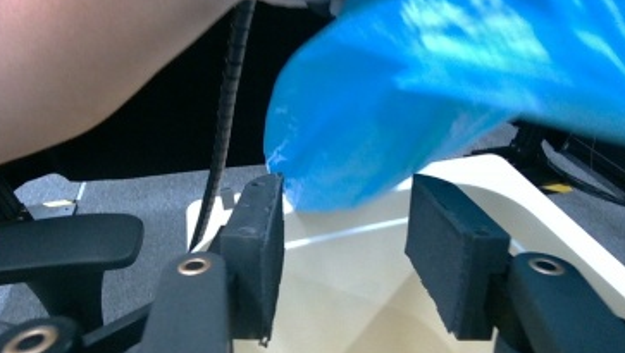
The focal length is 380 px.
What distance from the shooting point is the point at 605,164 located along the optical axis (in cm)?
161.8

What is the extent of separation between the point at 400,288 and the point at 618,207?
1783mm

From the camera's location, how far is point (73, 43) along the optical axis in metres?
0.21

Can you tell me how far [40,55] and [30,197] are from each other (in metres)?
1.59

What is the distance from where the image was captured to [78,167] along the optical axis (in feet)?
4.13

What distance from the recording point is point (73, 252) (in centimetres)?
45.4

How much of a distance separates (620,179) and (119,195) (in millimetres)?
2106

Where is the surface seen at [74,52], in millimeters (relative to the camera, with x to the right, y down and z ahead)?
(-138, -72, 217)

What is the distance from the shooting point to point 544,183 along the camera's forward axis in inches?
64.35

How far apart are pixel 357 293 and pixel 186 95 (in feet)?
3.58

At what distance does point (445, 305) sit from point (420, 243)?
0.058 ft

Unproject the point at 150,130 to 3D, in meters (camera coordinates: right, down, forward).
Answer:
(-0.530, -0.153, 1.228)

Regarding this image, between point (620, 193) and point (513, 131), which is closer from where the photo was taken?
point (620, 193)

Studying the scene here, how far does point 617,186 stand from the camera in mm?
1595

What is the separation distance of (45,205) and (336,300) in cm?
164.2

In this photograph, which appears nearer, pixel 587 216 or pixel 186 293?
pixel 186 293

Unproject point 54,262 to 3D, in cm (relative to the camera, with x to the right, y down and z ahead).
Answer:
(-30.6, 10.2, 44.2)

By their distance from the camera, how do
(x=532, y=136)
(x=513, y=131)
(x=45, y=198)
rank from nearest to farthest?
1. (x=45, y=198)
2. (x=532, y=136)
3. (x=513, y=131)

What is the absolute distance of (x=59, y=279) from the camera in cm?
46.4

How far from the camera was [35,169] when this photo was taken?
1325 mm

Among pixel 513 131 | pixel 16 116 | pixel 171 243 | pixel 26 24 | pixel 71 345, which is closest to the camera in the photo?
pixel 71 345

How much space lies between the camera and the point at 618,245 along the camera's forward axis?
4.522 feet

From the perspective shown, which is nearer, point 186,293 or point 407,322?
point 186,293
